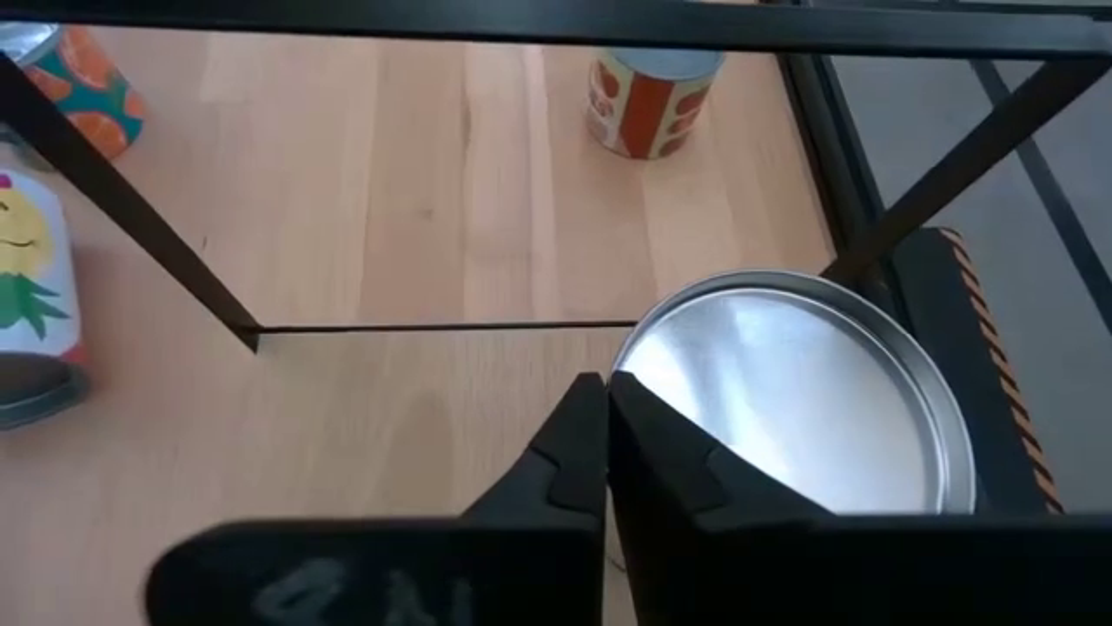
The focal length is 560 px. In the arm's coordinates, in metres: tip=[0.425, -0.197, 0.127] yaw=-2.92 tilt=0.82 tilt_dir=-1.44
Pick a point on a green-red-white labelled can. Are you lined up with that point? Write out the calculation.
Green-red-white labelled can: at (44, 383)
Where the gripper would land, going straight down: (551, 502)
Offset right in the image ~ -0.200 m
Offset up in the image ~ 0.040 m
Image right, in the arm's axes = (cos(yaw), sin(yaw)) = (cos(-2.92), sin(-2.92)) = (-0.976, -0.220)
Image up, in the arm's axes = (-sin(yaw), cos(yaw)) = (0.220, -0.976)
Move = offset right * image right + offset up * image up = -0.200 * (-0.976, -0.220) + 0.040 * (0.220, -0.976) = (0.204, 0.005) m
Goal = tip + move = (0.425, -0.197) + (0.204, 0.005) = (0.629, -0.192) m
Distance to move = sqrt(0.204**2 + 0.005**2) = 0.204 m
Lined up (within 0.02 m)? 0.204 >= 0.02, so no
